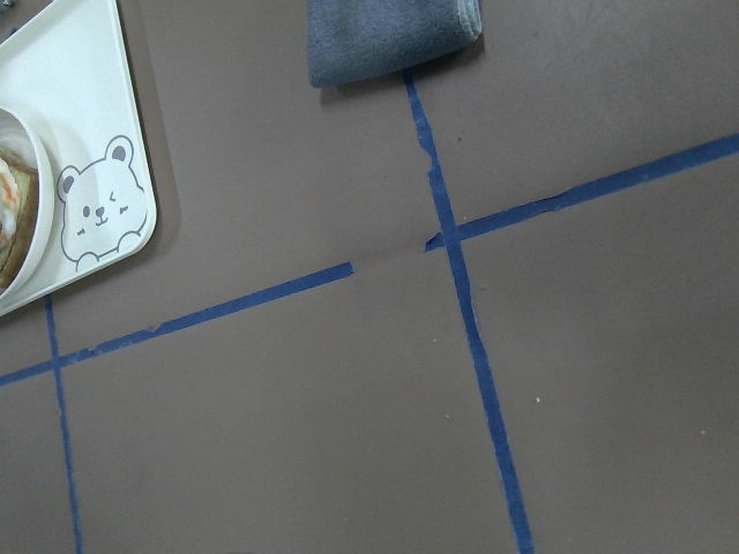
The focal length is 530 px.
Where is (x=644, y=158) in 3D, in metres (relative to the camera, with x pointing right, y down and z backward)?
(0.151, -0.064, -0.294)

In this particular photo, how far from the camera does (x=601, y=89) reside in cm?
30.5

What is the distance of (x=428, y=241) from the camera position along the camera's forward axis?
13.63 inches

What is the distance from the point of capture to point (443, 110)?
346mm

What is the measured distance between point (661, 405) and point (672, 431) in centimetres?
1.4

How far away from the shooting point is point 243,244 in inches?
16.21

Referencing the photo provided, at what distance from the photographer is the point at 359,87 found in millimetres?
374

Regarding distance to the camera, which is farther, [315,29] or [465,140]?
[315,29]

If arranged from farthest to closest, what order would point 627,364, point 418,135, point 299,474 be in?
1. point 299,474
2. point 418,135
3. point 627,364

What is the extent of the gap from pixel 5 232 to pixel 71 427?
0.192m

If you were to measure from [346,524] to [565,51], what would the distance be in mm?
332

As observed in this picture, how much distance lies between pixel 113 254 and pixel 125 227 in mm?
26

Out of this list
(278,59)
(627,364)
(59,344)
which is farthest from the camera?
(59,344)

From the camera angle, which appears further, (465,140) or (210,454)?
(210,454)

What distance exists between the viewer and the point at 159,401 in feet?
1.449

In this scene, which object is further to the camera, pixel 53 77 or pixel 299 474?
pixel 53 77

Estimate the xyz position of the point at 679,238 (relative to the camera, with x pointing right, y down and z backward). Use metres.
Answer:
(0.165, -0.020, -0.285)

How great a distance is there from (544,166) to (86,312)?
1.351 ft

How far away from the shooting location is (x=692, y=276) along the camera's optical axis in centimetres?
28.2

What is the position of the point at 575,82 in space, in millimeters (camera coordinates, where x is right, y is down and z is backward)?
(119, -113, -311)

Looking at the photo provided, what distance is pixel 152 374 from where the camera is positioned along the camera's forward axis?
17.57 inches

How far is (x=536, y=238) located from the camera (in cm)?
31.7

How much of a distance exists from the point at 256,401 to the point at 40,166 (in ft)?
1.010
